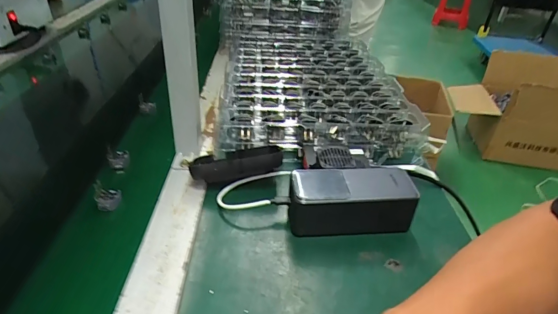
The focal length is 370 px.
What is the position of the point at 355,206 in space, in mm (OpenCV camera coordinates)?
(77, 49, 365)

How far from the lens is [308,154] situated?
17.89 inches

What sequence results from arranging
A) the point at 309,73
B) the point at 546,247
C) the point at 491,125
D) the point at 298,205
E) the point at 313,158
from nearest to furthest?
1. the point at 546,247
2. the point at 298,205
3. the point at 313,158
4. the point at 309,73
5. the point at 491,125

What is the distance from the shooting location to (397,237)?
38.9 centimetres

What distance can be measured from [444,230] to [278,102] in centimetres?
27.4

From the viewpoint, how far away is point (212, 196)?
43.6 centimetres

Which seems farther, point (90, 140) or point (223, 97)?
point (90, 140)

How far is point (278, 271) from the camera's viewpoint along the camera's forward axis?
1.137 ft

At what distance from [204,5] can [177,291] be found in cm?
103.7

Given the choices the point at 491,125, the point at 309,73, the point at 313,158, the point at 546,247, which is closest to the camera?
the point at 546,247

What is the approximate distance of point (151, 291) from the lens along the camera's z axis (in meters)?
0.321

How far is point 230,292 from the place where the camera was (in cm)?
32.5

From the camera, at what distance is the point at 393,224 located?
38.5 cm

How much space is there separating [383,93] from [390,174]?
202 millimetres

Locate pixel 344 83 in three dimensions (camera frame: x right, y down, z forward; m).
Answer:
(0.106, -0.121, 0.599)

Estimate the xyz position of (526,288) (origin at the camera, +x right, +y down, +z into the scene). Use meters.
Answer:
(0.179, 0.096, 0.266)

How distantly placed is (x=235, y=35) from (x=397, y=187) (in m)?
0.544

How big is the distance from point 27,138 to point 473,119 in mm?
1822

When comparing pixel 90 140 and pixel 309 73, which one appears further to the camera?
pixel 90 140

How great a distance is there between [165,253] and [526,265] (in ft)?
1.012

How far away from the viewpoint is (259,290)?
0.329 m

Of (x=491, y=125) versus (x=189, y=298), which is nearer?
(x=189, y=298)

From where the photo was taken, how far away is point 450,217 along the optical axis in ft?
1.378
